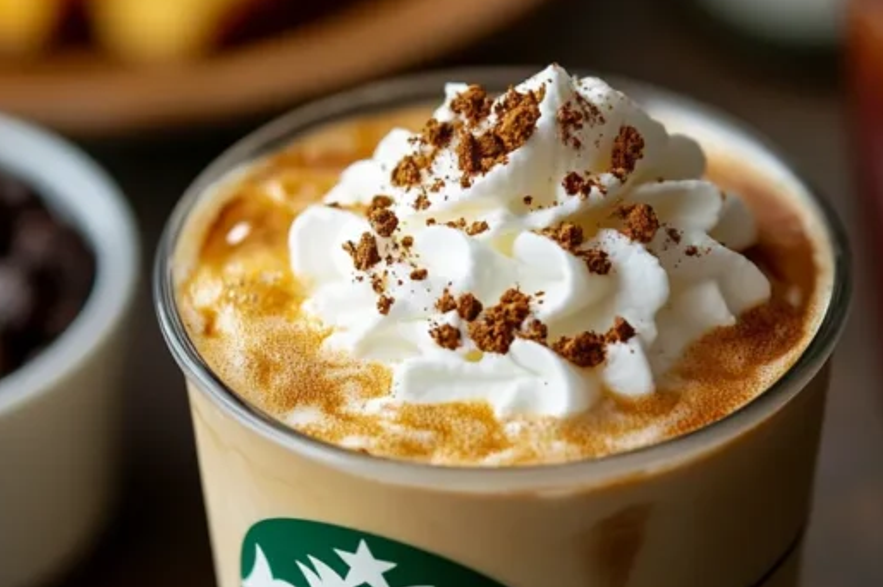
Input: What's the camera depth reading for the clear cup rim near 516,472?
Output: 35.7 centimetres
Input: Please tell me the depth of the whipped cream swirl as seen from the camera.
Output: 37.7 centimetres
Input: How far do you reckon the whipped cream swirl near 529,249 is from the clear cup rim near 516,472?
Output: 3.4 centimetres
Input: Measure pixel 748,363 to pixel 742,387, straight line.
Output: 0.5 centimetres
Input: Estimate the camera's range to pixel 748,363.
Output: 37.8 centimetres
